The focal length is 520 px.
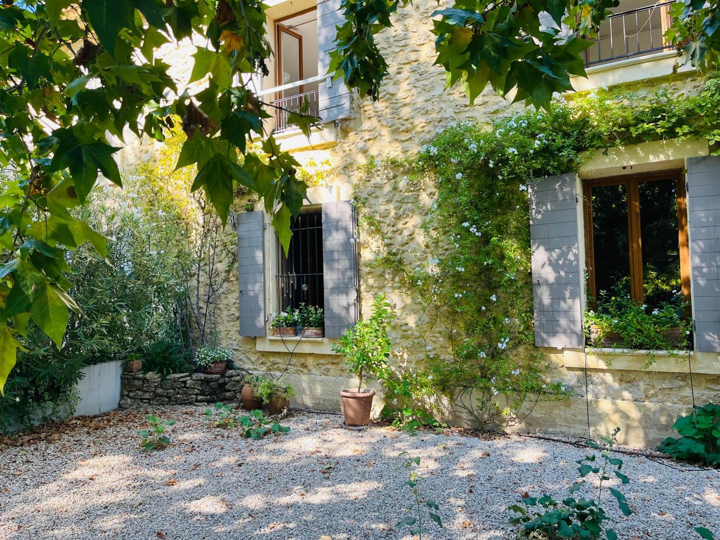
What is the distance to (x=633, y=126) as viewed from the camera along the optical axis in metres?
4.41

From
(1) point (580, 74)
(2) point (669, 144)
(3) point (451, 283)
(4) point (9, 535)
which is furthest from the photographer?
(3) point (451, 283)

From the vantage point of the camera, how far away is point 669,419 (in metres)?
4.38

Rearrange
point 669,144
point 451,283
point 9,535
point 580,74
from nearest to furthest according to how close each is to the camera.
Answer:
point 580,74 → point 9,535 → point 669,144 → point 451,283

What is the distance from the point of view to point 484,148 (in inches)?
197

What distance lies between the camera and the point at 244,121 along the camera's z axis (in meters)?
1.11

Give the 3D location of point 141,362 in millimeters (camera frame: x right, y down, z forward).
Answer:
(-2788, 1177, 6590)

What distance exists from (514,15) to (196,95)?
81 cm

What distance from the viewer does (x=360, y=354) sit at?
529cm

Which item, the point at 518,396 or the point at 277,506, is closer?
the point at 277,506

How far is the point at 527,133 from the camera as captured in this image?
486cm

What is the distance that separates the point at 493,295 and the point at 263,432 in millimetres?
2622

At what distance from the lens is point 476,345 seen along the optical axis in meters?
5.16

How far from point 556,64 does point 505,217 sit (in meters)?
4.05

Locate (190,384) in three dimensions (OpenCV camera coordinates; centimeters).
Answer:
(-212, 143, 646)

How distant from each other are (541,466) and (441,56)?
11.7 feet

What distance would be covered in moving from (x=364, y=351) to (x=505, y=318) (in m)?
1.45

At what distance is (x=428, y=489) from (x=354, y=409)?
1.81 m

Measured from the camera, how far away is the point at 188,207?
7.17 meters

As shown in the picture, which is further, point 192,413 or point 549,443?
point 192,413

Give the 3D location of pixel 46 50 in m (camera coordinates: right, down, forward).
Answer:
(-1.15, -0.80, 1.90)

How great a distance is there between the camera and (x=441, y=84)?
5.54m

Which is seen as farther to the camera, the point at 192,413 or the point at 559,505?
the point at 192,413
